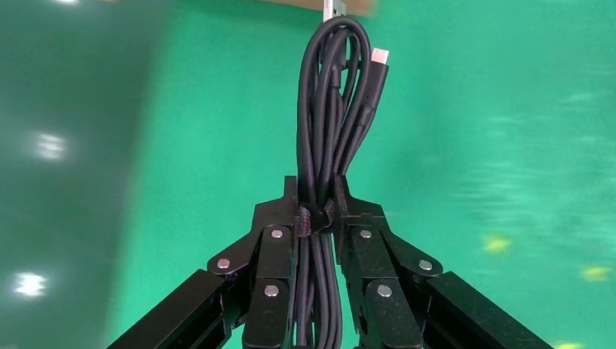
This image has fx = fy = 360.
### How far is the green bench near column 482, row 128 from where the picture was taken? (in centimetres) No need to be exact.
Depth: 26 cm.

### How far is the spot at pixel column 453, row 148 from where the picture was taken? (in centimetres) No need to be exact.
Depth: 27 cm.

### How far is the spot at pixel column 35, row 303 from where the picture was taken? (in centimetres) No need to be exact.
Depth: 42 cm.

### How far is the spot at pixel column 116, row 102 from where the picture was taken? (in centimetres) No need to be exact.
Depth: 36 cm.

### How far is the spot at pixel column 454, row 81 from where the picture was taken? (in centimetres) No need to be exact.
Depth: 27 cm.

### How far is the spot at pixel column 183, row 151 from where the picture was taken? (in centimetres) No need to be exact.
Depth: 34 cm.

